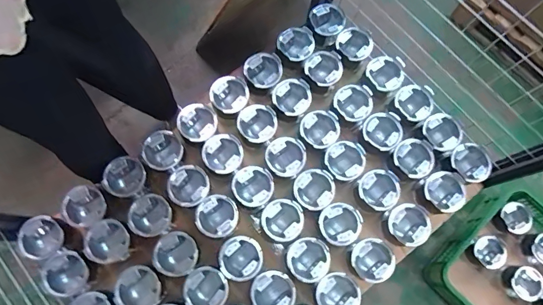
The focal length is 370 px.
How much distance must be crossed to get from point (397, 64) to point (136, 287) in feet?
2.83

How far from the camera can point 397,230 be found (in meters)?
0.91

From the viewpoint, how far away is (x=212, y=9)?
1.48 m

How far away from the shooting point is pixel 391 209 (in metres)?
0.91

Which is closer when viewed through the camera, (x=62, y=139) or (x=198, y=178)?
(x=62, y=139)

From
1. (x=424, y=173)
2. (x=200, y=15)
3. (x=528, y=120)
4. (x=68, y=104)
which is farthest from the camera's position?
(x=200, y=15)

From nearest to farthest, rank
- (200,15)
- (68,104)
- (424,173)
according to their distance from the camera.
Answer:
(68,104) → (424,173) → (200,15)

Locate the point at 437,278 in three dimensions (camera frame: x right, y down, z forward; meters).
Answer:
(0.535, 0.409, 1.196)

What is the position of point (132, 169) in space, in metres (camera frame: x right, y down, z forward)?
(-0.349, 0.042, 0.906)

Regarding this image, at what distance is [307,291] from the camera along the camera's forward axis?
897 mm

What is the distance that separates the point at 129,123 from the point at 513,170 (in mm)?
1175

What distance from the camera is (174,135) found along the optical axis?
90.7 cm

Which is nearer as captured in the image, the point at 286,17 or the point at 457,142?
the point at 457,142

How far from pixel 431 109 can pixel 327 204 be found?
37.8cm

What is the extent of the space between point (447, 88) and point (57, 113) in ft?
2.92

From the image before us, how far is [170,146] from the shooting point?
37.20 inches

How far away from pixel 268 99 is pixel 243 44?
772mm

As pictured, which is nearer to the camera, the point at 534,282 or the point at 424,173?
the point at 424,173

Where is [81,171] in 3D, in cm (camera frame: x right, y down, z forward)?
(-50.8, 5.2, 95.9)

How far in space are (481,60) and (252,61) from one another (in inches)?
20.66

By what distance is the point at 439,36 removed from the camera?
2.811 ft

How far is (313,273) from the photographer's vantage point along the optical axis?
0.84 meters

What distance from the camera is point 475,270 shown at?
125.0 cm
